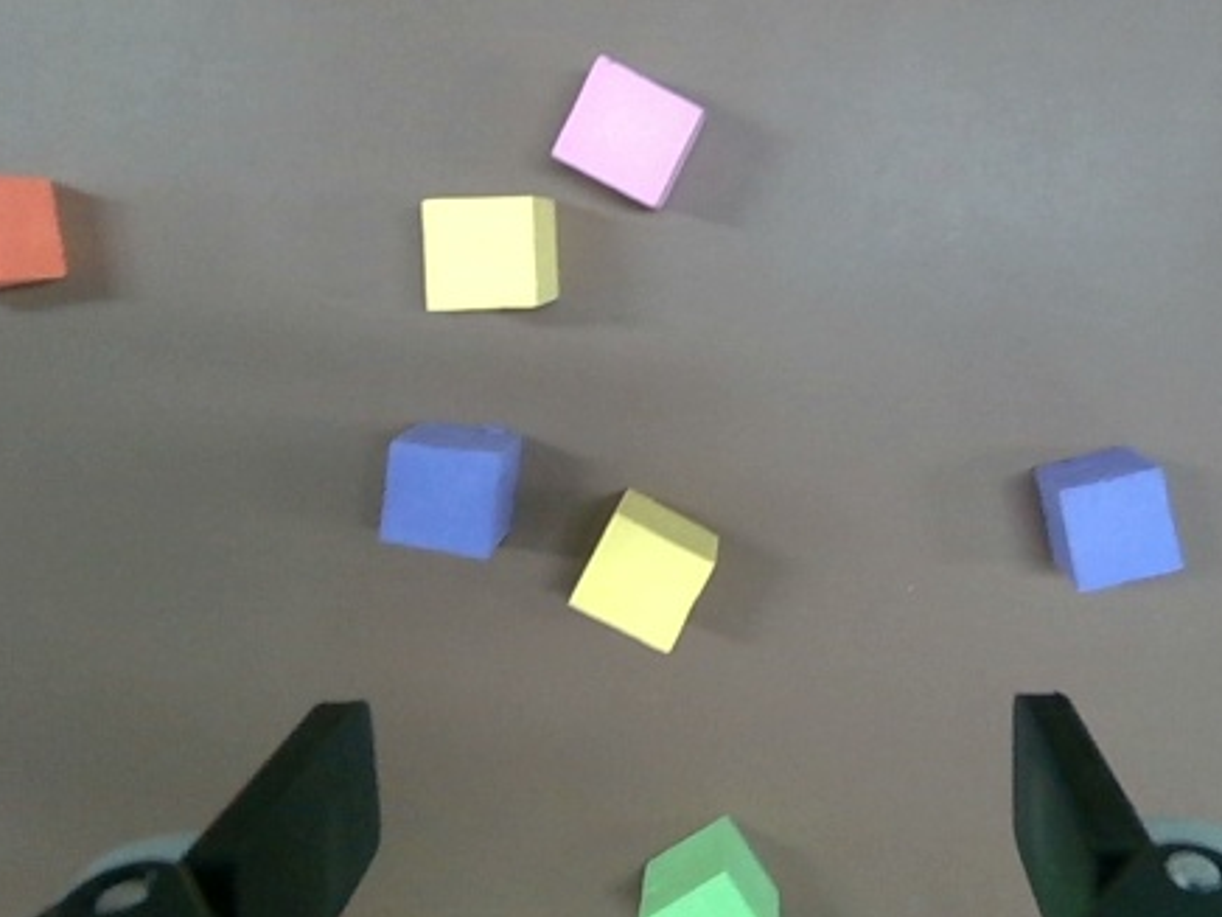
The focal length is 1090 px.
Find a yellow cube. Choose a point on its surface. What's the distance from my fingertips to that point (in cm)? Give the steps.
Where the fingertips would meet: pixel (697, 710), depth ≈ 16.4 cm
Yellow cube: pixel (491, 248), depth ≈ 58.6 cm
Ahead = object depth − fingertip depth = 58.6 − 16.4 = 42.2 cm
Right of the fingertips ≈ -13.9 cm
Down from the fingertips ≈ -9.6 cm
Straight-line distance = √(ahead² + right² + down²) = √(42.2² + (-13.9)² + (-9.6)²) = 45.5 cm
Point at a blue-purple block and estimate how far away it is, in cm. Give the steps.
Position in the image: (1108, 508)
Edge pixels: (1050, 532), (1167, 504)
Apparent size = √((1167 − 1050)² + (532 − 504)²) = 120 px
Physical size ≈ 6.5 cm
Distance = focal length × physical size / apparent size = 1090 × 6.5 / 120 = 59.0 cm
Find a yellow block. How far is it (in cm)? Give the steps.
Position in the image: (654, 562)
Edge pixels: (617, 630), (678, 513)
Apparent size = √((678 − 617)² + (630 − 513)²) = 132 px
Physical size ≈ 7.4 cm
Distance = focal length × physical size / apparent size = 1090 × 7.4 / 132 = 61.1 cm
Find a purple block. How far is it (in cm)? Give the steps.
Position in the image: (629, 136)
Edge pixels: (575, 106), (683, 160)
Apparent size = √((683 − 575)² + (160 − 106)²) = 121 px
Physical size ≈ 6.5 cm
Distance = focal length × physical size / apparent size = 1090 × 6.5 / 121 = 58.6 cm
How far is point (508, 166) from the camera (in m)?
0.644
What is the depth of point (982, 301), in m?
0.643
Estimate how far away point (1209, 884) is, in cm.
10.1
